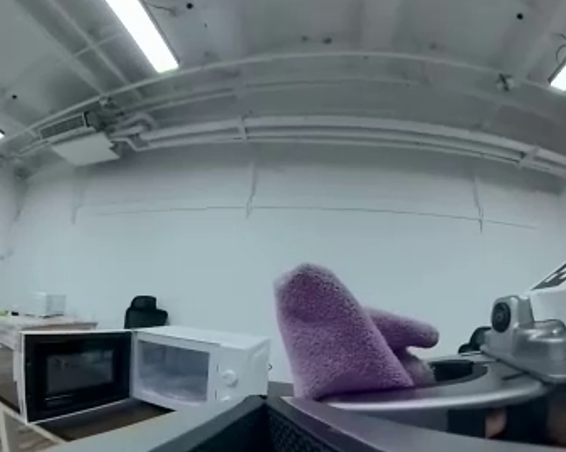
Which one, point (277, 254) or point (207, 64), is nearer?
point (207, 64)

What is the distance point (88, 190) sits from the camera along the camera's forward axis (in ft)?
10.281

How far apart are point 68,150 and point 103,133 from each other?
2.483ft

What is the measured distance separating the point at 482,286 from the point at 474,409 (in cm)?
298.9

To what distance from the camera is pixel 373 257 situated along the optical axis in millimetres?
2460

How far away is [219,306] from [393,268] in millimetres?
1798

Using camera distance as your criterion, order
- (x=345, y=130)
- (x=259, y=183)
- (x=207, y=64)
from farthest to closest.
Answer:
(x=259, y=183) → (x=345, y=130) → (x=207, y=64)

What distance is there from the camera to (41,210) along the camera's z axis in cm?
315.6

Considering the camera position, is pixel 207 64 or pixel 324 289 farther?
pixel 207 64

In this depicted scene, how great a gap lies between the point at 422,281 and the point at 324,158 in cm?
166.1

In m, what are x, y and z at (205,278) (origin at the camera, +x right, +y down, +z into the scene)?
(-0.811, 0.536, 2.542)

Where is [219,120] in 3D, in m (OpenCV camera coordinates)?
(-0.624, -1.084, 2.490)

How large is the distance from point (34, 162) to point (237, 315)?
4.471m

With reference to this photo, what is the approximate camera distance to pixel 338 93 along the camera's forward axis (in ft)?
8.759

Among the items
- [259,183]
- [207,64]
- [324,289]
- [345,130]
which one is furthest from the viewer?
[259,183]

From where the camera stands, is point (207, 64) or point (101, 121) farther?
point (101, 121)

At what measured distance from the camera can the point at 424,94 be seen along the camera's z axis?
256.5cm

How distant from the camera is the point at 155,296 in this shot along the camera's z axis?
251.8cm

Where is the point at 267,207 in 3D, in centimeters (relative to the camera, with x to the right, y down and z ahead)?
(-16.1, -20.2, 275.1)

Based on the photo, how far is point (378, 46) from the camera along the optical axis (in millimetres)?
2451

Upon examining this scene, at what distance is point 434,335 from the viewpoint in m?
0.134

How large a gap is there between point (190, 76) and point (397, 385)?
130.46 inches

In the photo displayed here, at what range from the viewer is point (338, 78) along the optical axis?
245.4 cm
